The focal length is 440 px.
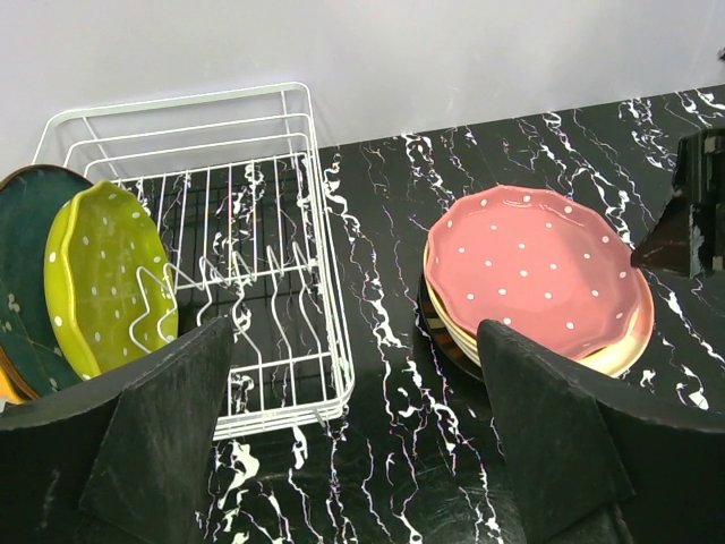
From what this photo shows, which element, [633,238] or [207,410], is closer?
[207,410]

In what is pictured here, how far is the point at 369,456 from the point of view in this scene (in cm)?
40.7

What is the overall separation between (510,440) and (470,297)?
298 mm

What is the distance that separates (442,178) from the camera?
60.2cm

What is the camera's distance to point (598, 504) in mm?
76

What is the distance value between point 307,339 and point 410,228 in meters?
0.193

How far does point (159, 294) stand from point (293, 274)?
14.7 cm

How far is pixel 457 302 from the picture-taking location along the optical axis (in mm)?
407

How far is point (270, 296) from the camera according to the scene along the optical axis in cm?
50.5

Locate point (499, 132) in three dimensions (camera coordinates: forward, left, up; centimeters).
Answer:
(65.2, -20.0, 21.4)

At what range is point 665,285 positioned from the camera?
0.499 meters

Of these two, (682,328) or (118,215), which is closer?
(118,215)

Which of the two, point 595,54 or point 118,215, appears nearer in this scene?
point 118,215

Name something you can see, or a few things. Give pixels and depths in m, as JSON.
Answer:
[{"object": "dark green plate", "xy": [24, 272], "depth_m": 0.330}, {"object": "yellow-green dotted plate", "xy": [102, 278], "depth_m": 0.366}]

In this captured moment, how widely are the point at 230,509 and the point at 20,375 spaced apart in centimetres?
20.0

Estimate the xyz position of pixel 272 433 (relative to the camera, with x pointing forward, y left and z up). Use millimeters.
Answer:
(421, 88, -150)

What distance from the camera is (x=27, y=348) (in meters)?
0.321

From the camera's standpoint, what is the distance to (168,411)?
0.096 meters
